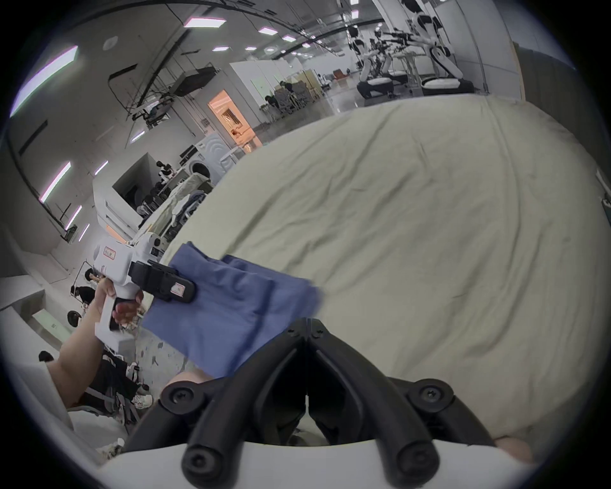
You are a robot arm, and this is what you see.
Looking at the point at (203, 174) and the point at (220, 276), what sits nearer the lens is the point at (220, 276).
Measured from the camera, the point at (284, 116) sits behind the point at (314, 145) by 498.1cm.
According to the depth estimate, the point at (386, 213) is 26.0cm from the camera.
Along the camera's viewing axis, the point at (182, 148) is 555.1cm out.
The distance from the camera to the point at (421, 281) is 17.6cm.
